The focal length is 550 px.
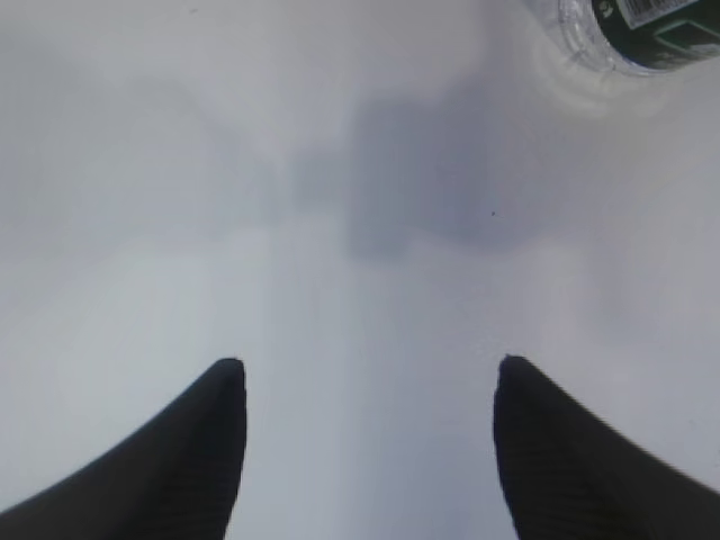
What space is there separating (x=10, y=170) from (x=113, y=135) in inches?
1.56

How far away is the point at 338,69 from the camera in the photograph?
0.725 ft

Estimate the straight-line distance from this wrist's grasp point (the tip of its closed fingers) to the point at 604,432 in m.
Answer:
0.05

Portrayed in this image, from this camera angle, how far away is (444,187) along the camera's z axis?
233 millimetres

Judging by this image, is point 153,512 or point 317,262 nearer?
point 153,512

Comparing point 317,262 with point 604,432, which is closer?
point 604,432

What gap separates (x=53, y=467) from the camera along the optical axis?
0.23 meters

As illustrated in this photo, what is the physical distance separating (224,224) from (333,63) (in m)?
0.08

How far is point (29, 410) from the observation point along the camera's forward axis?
22.3 centimetres

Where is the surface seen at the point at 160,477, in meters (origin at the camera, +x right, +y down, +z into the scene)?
(-0.027, 0.030, 0.075)

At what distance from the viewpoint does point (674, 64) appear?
0.20m

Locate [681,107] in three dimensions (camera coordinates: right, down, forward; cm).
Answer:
(13.9, -6.2, 24.1)

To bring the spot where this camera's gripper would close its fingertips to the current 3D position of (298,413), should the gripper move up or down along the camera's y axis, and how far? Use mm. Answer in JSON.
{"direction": "down", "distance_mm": 38}

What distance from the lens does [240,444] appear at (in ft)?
0.38

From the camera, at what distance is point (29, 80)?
0.21 meters

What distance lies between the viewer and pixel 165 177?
0.716 ft

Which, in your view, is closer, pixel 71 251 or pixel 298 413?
pixel 71 251

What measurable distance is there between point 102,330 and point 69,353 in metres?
0.02

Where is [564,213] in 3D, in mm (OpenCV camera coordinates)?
(89, -17, 241)

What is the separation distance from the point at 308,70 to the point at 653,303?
0.18 meters

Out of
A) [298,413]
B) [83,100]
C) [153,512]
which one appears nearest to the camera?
[153,512]

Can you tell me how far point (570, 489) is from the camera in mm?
82

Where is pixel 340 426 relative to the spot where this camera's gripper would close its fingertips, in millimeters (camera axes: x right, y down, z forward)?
(-11, 44, 120)

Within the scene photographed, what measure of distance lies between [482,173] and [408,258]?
1.86 inches

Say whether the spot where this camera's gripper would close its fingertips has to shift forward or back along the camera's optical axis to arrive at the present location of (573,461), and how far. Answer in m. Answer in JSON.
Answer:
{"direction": "back", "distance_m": 0.039}

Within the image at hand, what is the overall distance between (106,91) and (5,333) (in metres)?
0.10

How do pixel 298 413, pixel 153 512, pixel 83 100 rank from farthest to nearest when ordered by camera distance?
pixel 298 413 → pixel 83 100 → pixel 153 512
